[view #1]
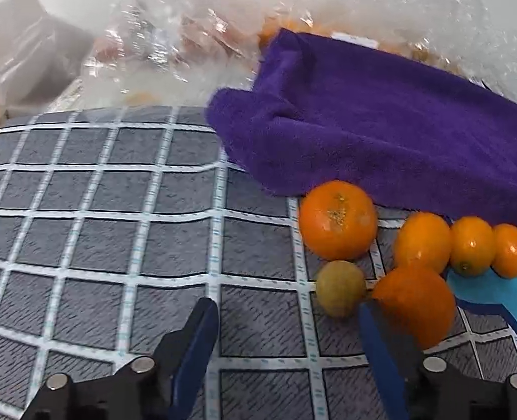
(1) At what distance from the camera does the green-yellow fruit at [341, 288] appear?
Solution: It's roughly 4.9 inches from the lens.
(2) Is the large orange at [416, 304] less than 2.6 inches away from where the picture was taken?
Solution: Nope.
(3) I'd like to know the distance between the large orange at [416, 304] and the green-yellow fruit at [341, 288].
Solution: Around 1.3 inches, point to point.
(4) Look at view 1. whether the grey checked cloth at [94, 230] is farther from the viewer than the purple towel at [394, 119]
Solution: Nope.
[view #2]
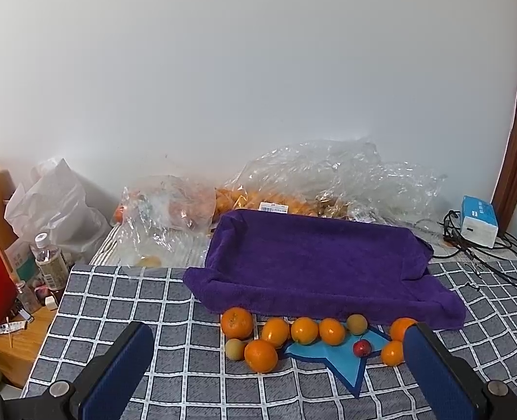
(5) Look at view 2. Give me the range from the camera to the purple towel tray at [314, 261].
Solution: I'd say 18.7 inches.
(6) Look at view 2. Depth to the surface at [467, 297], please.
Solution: 15.2 inches, roughly.
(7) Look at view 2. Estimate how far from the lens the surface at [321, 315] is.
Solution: It's about 14.4 inches away.
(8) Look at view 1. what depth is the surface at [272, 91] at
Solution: It's about 7.6 inches away.
